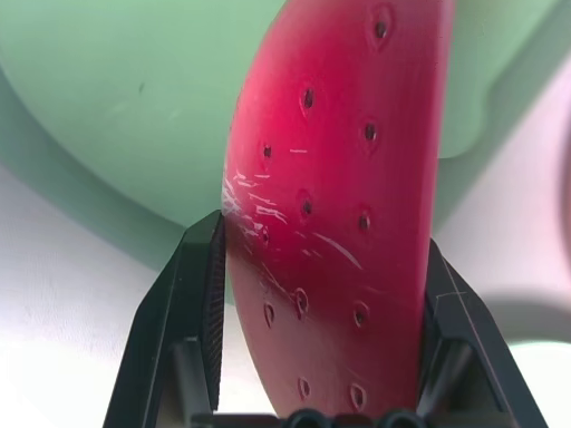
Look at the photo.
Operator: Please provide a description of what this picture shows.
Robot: A black gripper holds a scratched red toy watermelon wedge with dark seed marks above a pale green object on a light surface.
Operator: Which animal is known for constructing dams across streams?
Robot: The beaver
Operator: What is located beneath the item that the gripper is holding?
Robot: A pale green object
Operator: How far is the toy watermelon wedge at 345,182 from where the picture was taken? No need to be exact. Say it as you would aloud.
Robot: Nine centimetres
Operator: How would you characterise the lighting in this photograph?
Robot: The lighting is bright, with the light surface appearing overexposed in places.
